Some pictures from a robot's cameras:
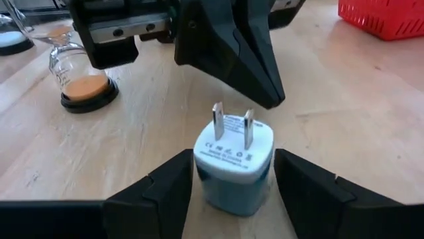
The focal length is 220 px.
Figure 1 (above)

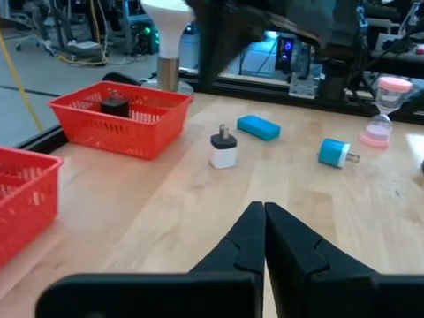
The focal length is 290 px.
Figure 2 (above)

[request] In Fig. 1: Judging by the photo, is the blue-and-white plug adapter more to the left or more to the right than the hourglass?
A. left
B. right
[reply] B. right
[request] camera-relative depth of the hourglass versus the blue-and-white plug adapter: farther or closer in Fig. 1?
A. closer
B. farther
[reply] B. farther
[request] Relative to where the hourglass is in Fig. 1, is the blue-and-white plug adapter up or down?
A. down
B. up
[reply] A. down
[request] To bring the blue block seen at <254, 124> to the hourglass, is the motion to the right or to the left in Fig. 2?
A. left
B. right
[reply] B. right
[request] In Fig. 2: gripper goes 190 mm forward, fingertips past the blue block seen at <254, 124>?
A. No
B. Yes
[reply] A. No
